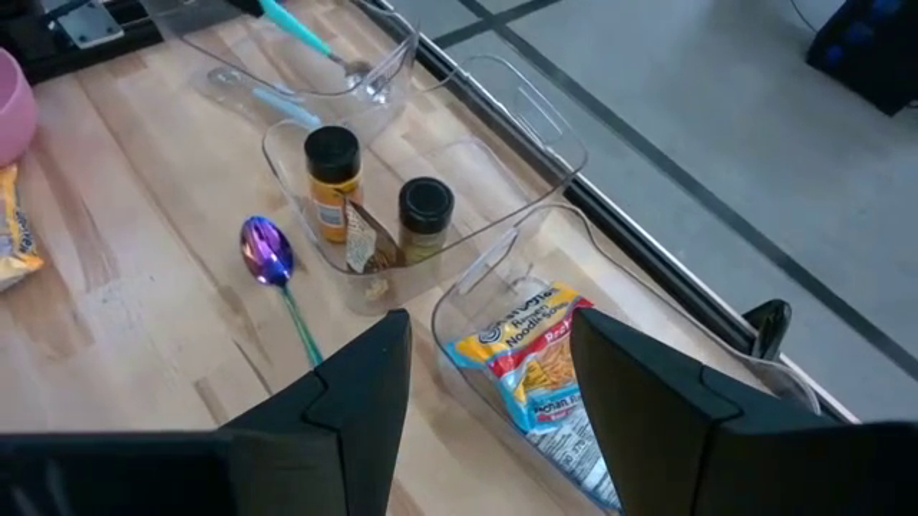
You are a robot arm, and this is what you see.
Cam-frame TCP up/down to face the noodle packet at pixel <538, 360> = Down
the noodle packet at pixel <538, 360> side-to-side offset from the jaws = 5.2 cm right
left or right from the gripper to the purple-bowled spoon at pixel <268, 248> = Left
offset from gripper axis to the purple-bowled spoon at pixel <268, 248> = 18.1 cm left / 8.8 cm down
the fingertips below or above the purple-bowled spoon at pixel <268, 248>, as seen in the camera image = Below
